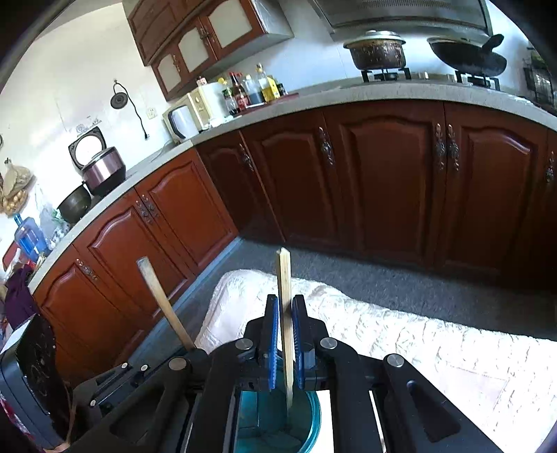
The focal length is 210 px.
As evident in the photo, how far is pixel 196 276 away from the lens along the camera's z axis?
1.25m

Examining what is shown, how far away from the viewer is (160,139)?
1314 millimetres

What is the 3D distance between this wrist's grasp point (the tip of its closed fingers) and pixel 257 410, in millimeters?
128

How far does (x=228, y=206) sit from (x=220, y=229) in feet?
0.51

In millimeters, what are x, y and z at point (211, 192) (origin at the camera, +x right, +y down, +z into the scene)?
(-411, -331, 1215)

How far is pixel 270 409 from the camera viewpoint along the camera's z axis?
0.533ft

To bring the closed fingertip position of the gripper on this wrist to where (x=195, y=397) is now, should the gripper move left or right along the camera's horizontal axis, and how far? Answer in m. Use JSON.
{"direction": "left", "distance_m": 0.033}

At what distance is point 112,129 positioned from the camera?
0.99 m

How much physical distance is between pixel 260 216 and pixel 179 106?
872 mm

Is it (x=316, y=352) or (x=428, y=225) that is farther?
(x=428, y=225)

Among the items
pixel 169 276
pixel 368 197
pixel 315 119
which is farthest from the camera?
pixel 169 276

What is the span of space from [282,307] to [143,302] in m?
1.17

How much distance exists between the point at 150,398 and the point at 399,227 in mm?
879

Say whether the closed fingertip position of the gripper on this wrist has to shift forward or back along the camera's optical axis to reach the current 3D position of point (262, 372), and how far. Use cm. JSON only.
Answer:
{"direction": "back", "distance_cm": 5.7}

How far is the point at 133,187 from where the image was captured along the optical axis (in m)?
0.84

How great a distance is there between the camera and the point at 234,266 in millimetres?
1341

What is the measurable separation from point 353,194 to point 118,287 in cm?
117.9

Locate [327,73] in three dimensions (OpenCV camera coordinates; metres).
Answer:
(0.263, -0.969, 0.880)

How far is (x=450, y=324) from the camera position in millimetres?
186

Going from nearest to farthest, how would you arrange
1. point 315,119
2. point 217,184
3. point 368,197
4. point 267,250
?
point 315,119
point 368,197
point 217,184
point 267,250

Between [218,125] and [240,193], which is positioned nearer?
[218,125]

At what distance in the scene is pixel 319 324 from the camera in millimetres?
102

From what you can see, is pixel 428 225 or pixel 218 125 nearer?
pixel 428 225

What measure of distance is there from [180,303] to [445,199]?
55.57 inches

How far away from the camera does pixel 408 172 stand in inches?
22.97

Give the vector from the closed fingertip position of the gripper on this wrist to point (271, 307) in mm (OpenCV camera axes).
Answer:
(-6, -5, -17)

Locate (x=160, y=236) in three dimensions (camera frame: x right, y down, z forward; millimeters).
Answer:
(-633, -61, 1011)
